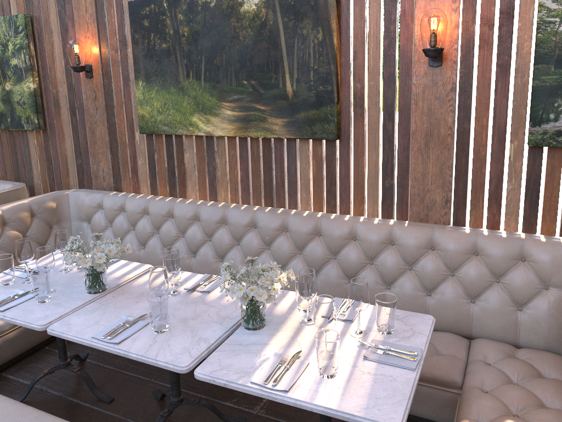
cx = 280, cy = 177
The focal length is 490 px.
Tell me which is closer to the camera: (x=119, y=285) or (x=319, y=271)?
(x=119, y=285)

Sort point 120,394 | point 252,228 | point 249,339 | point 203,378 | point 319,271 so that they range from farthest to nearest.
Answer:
point 252,228, point 319,271, point 120,394, point 249,339, point 203,378

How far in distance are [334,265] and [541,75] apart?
1.60 m

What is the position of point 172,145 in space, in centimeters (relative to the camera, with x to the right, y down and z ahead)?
(-85, -25, 381)

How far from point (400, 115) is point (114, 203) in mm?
2349

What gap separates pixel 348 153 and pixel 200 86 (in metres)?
1.18

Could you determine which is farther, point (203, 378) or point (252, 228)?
point (252, 228)

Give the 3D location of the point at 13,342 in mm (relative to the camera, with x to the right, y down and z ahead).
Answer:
(-1693, 1038, 3079)

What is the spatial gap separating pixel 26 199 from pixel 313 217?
7.70 ft

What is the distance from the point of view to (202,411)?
2627 mm

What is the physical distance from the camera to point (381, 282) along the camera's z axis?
2.96 metres

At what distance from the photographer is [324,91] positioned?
10.2 feet

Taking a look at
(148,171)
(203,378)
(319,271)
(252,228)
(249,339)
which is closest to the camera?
(203,378)

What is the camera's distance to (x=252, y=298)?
7.08 ft

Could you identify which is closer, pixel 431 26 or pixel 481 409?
pixel 481 409

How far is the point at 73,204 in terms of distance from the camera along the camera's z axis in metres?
4.10

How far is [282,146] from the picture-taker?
133 inches

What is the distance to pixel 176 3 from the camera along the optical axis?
3452 mm

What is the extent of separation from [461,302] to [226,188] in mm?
1815

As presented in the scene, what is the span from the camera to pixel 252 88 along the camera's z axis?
3.32 metres

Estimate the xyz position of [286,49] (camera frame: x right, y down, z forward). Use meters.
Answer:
(0.04, -0.83, 3.15)

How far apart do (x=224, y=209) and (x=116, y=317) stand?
1.34 m

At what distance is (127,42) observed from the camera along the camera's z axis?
150 inches
